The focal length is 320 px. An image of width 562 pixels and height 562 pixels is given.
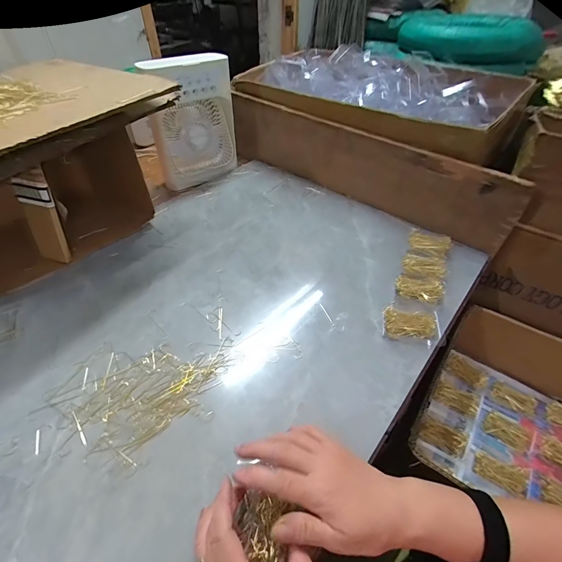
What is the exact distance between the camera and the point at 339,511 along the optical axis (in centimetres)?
27.3

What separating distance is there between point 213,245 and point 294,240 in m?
0.154

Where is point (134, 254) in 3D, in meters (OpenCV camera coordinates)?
(-0.267, -0.048, 0.589)

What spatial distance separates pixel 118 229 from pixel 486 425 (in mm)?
771

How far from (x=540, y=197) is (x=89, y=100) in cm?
79.0

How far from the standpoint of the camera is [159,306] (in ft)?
1.633

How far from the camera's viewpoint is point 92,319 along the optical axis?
473mm

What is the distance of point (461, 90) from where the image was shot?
0.704 m

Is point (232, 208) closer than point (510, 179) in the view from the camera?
No

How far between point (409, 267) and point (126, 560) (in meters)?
0.535

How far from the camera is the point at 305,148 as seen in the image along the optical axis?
76.9 centimetres

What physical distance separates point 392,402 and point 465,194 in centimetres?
36.7

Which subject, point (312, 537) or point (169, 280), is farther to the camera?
point (169, 280)

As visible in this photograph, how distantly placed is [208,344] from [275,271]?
180 mm

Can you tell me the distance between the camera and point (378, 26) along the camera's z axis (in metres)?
1.357

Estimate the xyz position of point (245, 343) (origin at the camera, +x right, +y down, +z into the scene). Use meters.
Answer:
(-0.050, 0.089, 0.457)

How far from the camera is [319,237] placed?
64.3 centimetres

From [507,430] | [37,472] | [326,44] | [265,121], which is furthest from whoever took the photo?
[326,44]

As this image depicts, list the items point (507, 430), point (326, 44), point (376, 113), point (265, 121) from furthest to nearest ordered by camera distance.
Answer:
point (326, 44) > point (265, 121) > point (376, 113) > point (507, 430)

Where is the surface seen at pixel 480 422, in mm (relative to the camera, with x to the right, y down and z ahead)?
(358, 254, 579)

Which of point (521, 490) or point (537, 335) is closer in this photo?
point (521, 490)

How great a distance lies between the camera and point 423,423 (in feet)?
1.893

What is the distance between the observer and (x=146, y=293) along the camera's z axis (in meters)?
0.513
